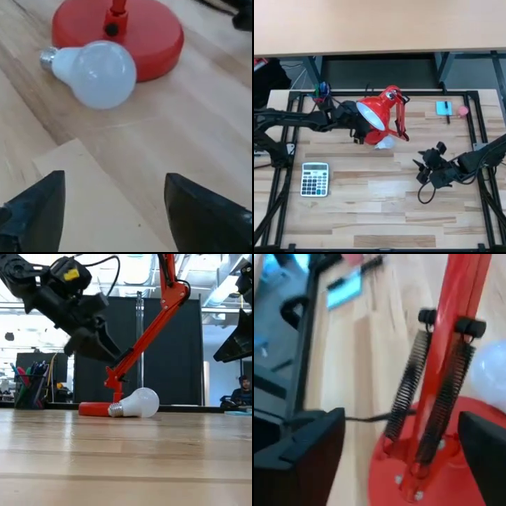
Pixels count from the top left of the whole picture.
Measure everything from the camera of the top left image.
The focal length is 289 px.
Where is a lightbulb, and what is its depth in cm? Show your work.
Location: (100, 75)
Edges: (61, 80), (135, 70)
Size in the image = sqrt((135 - 61)**2 + (80 - 70)**2) = 75 px
Real size ~ 6.7 cm
Depth = focal length * real size / size in the image = 289 * 6.7 / 75 = 25.8 cm
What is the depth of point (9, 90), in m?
0.27
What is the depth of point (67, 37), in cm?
29.4
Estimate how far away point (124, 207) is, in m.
0.21
